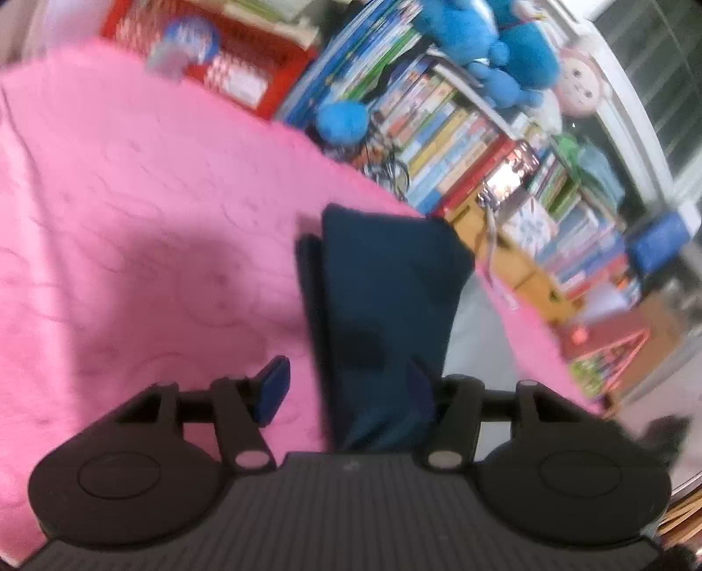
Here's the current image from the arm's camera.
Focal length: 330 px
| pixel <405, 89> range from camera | 45 cm |
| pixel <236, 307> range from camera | 20 cm |
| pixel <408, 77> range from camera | 44 cm |
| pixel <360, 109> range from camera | 42 cm |
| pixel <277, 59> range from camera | 37 cm |
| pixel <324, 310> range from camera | 25 cm |
